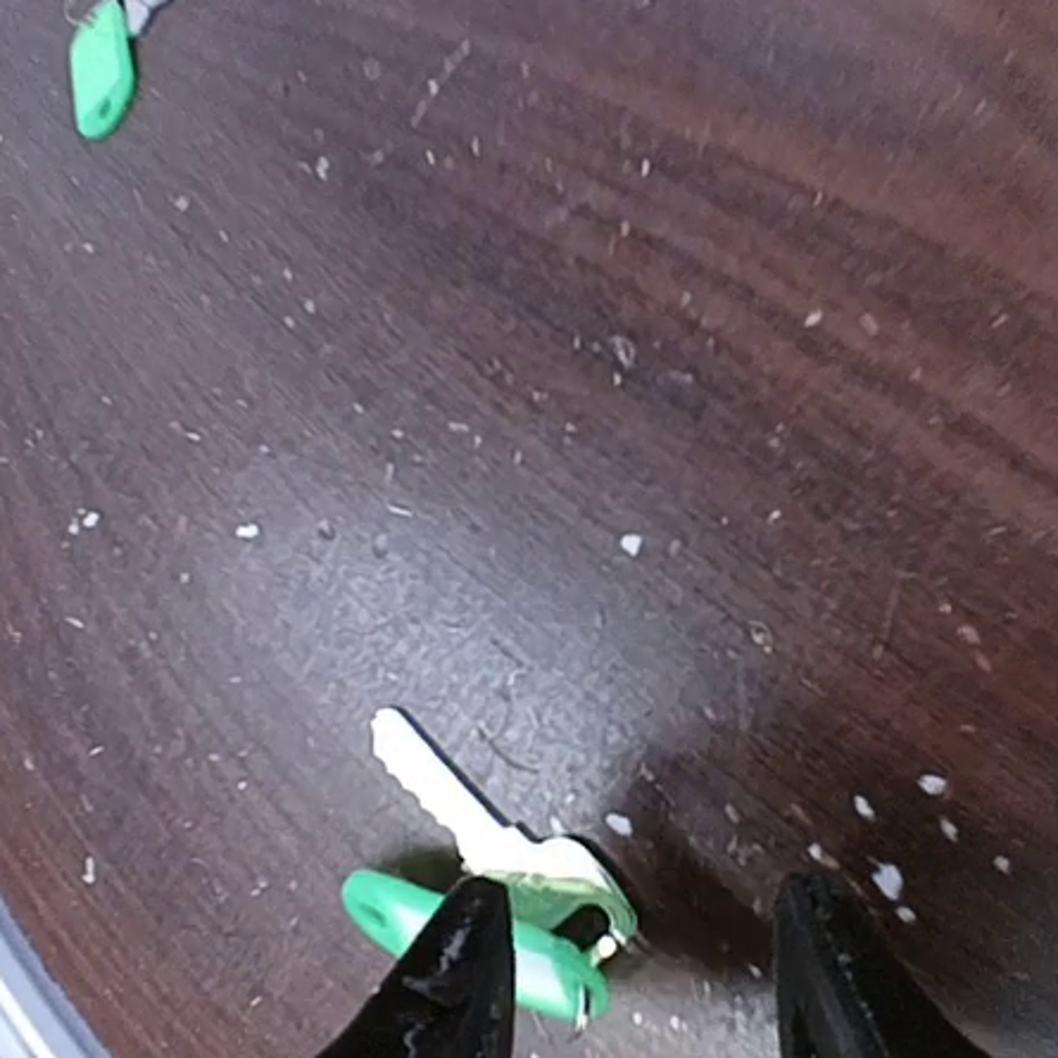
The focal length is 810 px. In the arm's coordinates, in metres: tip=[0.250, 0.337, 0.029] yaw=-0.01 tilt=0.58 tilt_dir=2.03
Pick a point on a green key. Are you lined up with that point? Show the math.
Green key: at (543, 961)
Going straight down, the gripper lands at: (677, 867)
Gap right in the picture ≈ -0.016 m
Gap up in the picture ≈ -0.012 m
Picture right, in the arm's axes = (cos(yaw), sin(yaw)) = (cos(-0.01), sin(-0.01)) = (1.000, -0.010)
Picture up, in the arm's axes = (-sin(yaw), cos(yaw)) = (0.010, 1.000)
Move = gap right × picture right + gap up × picture up = -0.016 × (1.000, -0.010) + (-0.012) × (0.010, 1.000) = (-0.016, -0.012) m
Goal = tip + move = (0.250, 0.337) + (-0.016, -0.012) = (0.234, 0.325) m
Length of the move = √((-0.016)² + (-0.012)²) = 0.02000 m
Lined up (within 0.02 m)? 0.02000 ≥ 0.02, so no
